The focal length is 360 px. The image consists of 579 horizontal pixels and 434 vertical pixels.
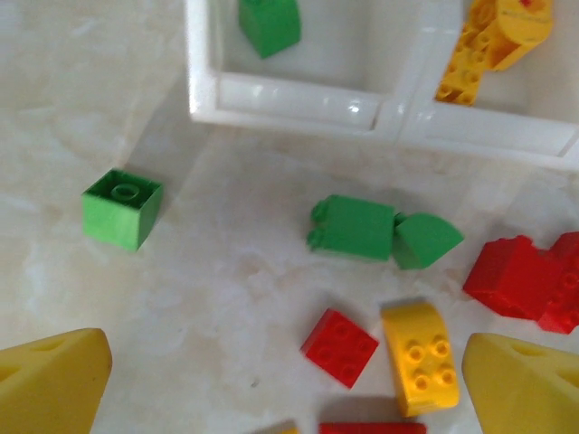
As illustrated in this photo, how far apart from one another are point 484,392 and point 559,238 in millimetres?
215

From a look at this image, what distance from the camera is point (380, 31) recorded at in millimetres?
225

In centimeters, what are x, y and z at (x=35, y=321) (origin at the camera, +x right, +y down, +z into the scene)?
(-14.0, 5.7, 19.9)

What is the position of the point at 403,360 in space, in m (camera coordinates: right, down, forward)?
(0.068, 0.080, 0.201)

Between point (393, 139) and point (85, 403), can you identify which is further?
point (393, 139)

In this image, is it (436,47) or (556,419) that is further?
(436,47)

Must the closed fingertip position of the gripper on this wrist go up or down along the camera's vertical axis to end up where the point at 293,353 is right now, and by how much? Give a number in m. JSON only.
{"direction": "down", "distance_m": 0.045}

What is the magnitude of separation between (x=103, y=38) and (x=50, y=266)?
0.150 metres

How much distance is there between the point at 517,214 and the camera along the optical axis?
246mm

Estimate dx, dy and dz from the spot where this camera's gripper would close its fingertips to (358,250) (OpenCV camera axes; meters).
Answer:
(0.040, -0.018, 0.102)

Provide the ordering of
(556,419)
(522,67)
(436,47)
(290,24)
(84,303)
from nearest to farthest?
(556,419)
(436,47)
(84,303)
(290,24)
(522,67)

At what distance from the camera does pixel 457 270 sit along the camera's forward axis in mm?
234

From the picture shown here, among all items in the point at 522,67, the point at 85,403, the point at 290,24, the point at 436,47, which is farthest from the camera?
the point at 522,67

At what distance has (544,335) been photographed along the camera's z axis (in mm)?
233

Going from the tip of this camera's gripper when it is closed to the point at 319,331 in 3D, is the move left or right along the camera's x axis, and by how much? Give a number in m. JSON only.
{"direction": "right", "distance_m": 0.020}

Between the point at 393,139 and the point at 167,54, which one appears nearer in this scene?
the point at 393,139

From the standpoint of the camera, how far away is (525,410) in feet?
0.237

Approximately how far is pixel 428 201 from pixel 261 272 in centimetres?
12.2

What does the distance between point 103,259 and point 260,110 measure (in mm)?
126

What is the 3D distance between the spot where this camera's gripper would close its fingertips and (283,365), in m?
0.128

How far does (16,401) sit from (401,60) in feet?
0.661

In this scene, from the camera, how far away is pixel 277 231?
22.4 centimetres

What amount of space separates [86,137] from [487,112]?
0.789 ft

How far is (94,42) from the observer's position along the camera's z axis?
231 mm

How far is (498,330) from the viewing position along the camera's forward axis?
0.755 feet

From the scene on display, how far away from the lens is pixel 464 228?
23.9cm

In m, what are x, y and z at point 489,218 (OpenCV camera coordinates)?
(0.142, -0.001, 0.243)
